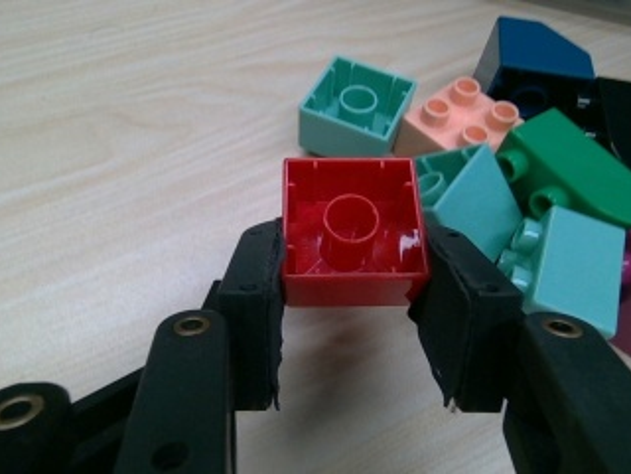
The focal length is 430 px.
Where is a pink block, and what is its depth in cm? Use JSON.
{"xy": [460, 119], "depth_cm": 14.7}
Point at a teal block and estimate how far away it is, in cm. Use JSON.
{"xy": [351, 109], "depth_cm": 14.6}
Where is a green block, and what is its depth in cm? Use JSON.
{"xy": [560, 172], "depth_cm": 12.0}
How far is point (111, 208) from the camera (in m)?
0.148
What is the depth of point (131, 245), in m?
0.141
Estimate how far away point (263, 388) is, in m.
0.078
